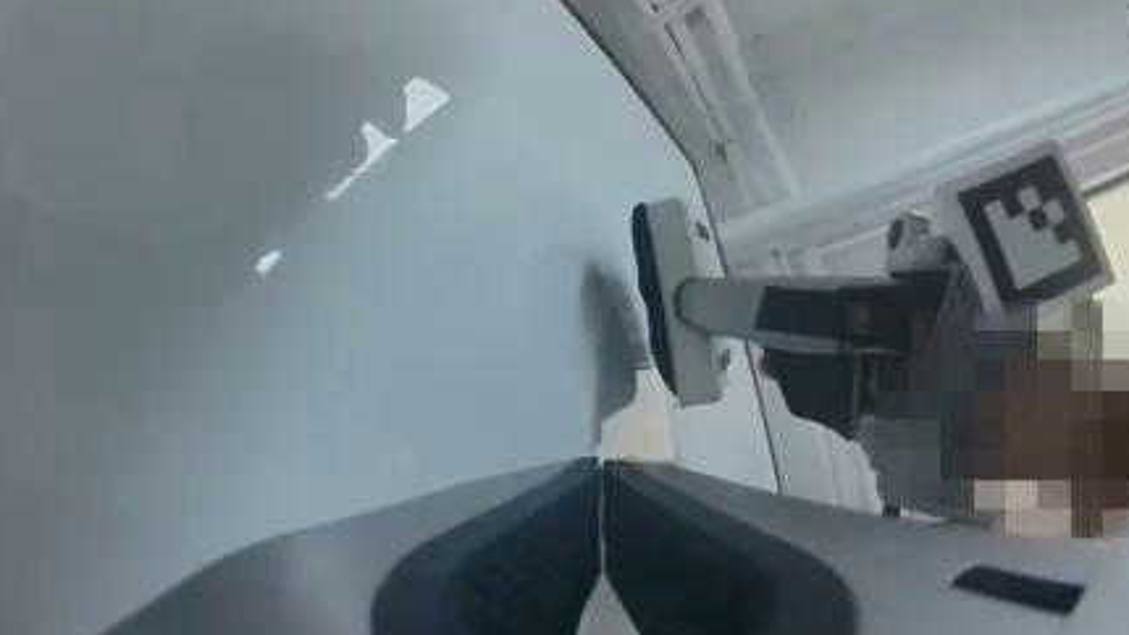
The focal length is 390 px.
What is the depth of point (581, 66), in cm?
34.8
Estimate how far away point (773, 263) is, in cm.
212.4
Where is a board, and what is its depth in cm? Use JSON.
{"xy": [237, 200], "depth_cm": 8.0}
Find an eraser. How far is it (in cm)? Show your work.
Position in the image: (662, 300)
Edges: (656, 202), (700, 402)
Size in pixels = sqrt((700 - 656)^2 + (402 - 202)^2) = 205 px
Real size: about 10.9 cm
Depth = focal length * real size / size in pixels = 390 * 10.9 / 205 = 20.7 cm
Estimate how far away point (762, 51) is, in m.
2.489
